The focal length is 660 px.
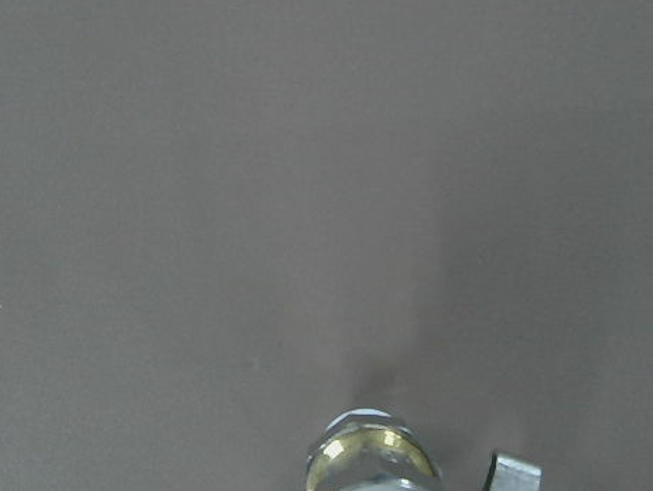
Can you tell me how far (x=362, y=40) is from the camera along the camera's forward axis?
0.757 feet

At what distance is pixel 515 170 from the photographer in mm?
232

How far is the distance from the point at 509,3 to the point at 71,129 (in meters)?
0.160

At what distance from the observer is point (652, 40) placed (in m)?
0.231

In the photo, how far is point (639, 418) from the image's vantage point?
235 millimetres

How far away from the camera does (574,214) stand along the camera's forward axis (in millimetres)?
232

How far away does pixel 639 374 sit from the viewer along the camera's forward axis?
23.4 centimetres

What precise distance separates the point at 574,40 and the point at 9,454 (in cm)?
24.9

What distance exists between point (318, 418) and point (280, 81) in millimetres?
120

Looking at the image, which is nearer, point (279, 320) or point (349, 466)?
point (349, 466)

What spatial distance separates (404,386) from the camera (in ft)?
0.769

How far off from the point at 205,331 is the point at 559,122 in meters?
0.146

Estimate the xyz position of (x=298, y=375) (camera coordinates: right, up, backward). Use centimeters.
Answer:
(-1.0, -4.6, -23.4)

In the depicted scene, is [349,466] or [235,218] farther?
[235,218]

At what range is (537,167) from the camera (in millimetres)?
232

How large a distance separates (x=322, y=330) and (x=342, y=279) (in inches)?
0.77

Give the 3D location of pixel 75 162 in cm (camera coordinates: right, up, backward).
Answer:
(-8.8, 2.9, -23.2)

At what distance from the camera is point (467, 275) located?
233mm

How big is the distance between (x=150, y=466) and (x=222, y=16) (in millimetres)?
161

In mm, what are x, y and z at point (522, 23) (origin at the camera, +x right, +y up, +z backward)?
(69, 78, -231)
